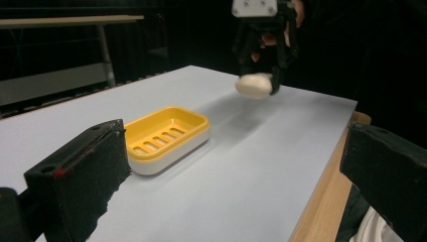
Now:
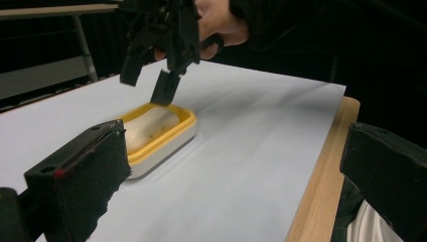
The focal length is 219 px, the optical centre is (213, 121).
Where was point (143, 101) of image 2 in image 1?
[159, 106]
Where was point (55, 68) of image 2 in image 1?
[77, 73]
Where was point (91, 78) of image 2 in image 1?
[109, 83]
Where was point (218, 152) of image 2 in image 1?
[228, 157]
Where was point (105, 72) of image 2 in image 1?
[122, 78]
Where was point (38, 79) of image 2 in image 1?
[61, 82]
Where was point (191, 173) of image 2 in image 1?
[202, 175]
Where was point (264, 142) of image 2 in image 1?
[273, 150]
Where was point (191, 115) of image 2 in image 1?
[206, 120]
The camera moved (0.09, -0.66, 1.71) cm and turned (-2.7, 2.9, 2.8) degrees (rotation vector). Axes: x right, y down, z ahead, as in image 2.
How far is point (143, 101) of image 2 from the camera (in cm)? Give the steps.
In image 1: (159, 106)
Lens distortion: small
Without the rotation = (159, 106) rotated by (2.7, -2.9, -2.8) degrees = (146, 98)
Parallax in x = 146 - 143 = 3 px, too small to triangulate
Depth by eye ≈ 43.3 cm
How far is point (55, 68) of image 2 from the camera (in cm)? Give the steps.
In image 1: (77, 73)
Lens distortion: small
Without the rotation = (77, 73) rotated by (2.7, -2.9, -2.8) degrees = (57, 68)
Parallax in x = 57 - 55 = 2 px, too small to triangulate
Depth by eye ≈ 153.3 cm
